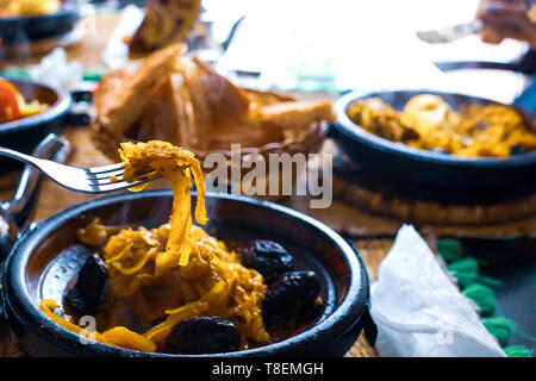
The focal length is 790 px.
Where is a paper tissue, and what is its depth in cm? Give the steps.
Position in the image: (424, 306)
Endpoints: (385, 257), (463, 356)
Size in the image = sqrt((463 - 385)^2 + (356 - 257)^2) = 126 px
True size: about 8.4 cm
Distance from the camera = focal length * true size / size in the image = 790 * 8.4 / 126 = 52.7 cm
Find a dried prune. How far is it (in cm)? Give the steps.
Position in the image: (204, 336)
Endpoints: (167, 338), (240, 335)
Size in the image = sqrt((240 - 167)^2 + (338 - 335)^2) = 73 px
True size: about 3.9 cm
Distance from the camera = focal length * true size / size in the image = 790 * 3.9 / 73 = 42.2 cm
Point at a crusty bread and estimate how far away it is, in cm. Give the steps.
Position in the image: (132, 89)
Endpoints: (99, 123), (180, 43)
Size in the image = sqrt((180 - 99)^2 + (123 - 43)^2) = 114 px
True size: about 9.9 cm
Distance from the camera = focal length * true size / size in the image = 790 * 9.9 / 114 = 68.6 cm
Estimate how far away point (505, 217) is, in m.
0.727
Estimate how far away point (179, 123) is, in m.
0.652
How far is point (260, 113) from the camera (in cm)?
69.7
